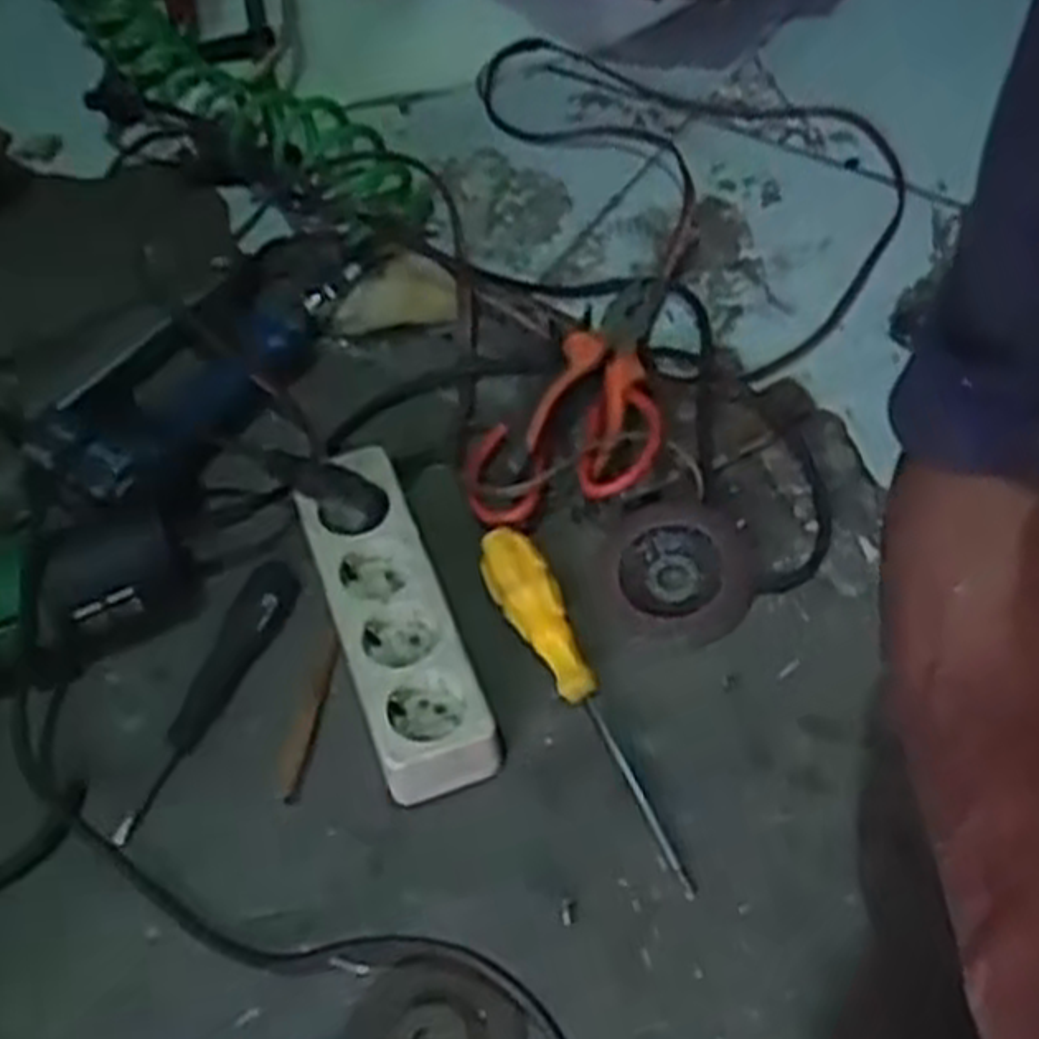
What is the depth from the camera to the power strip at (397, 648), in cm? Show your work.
Edges: (341, 454), (453, 792)
Actual span across the view ≈ 18.5 cm
Span in pixels = √((453 - 341)² + (792 - 454)²) = 356 px
Focal length ≈ 1300 px
Depth = focal length · actual span / span in pixels = 1300 · 18.5 / 356 = 67.6 cm
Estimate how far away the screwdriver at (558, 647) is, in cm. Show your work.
Edges: (504, 527), (690, 898)
Actual span across the view ≈ 21.0 cm
Span in pixels = √((690 - 504)² + (898 - 527)²) = 415 px
Depth = focal length · actual span / span in pixels = 1300 · 21.0 / 415 = 65.8 cm
